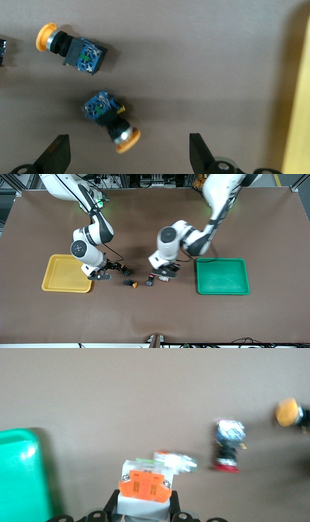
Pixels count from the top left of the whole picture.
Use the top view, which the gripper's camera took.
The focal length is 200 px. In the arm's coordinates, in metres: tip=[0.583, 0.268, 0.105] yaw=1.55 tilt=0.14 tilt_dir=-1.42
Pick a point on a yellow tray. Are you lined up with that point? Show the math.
Yellow tray: at (296, 110)
Going straight down, the gripper lands at: (145, 97)
Gap right in the picture ≈ 0.172 m
Gap up in the picture ≈ -0.001 m
Picture right, in the arm's axes = (cos(yaw), sin(yaw)) = (cos(1.55), sin(1.55)) = (0.021, 1.000)
Picture up, in the arm's axes = (-sin(yaw), cos(yaw)) = (-1.000, 0.021)
Move = gap right · picture right + gap up · picture up = 0.172 · (0.021, 1.000) + (-0.001) · (-1.000, 0.021) = (0.005, 0.172) m
Target = tip + move = (0.583, 0.268) + (0.005, 0.172) = (0.588, 0.440) m
Distance to move = √(0.005² + 0.172²) = 0.172 m
Lined up (within 0.02 m)? 0.172 ≥ 0.02, so no
